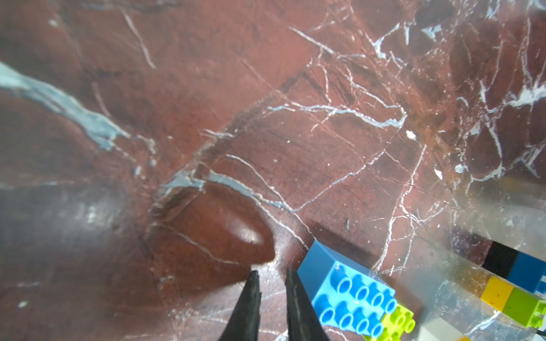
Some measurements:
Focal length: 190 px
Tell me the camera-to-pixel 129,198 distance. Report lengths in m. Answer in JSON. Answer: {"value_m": 0.072}
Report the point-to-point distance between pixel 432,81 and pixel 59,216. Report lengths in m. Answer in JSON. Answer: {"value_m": 0.198}
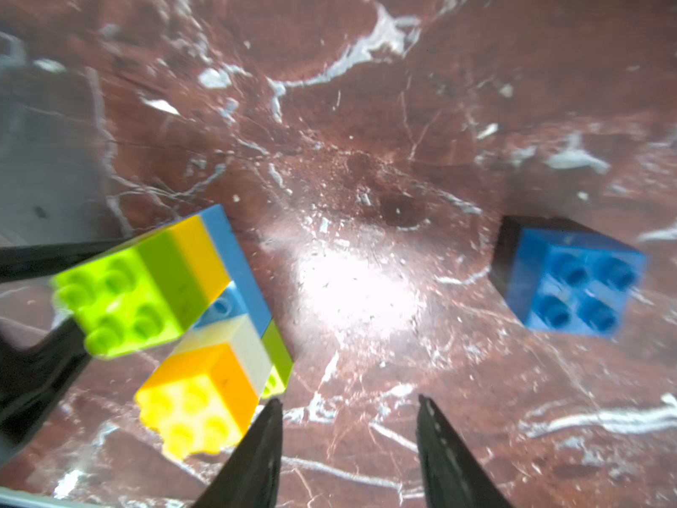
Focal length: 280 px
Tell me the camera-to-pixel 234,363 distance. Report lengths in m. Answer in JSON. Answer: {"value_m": 0.119}
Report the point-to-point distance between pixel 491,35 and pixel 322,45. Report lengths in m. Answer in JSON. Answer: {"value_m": 0.066}
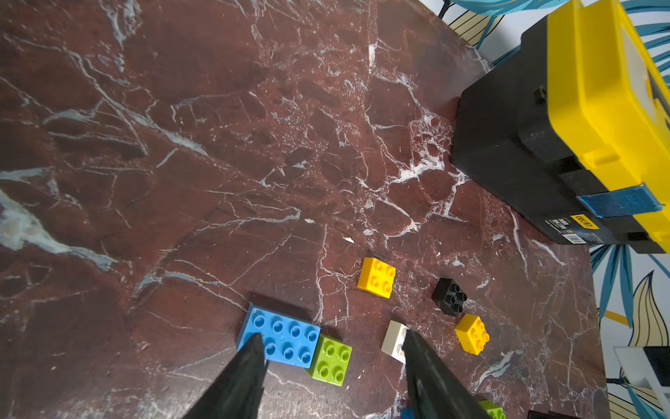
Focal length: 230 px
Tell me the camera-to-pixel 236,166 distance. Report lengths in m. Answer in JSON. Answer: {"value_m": 0.220}
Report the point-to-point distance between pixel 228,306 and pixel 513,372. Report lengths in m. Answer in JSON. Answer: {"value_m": 0.422}
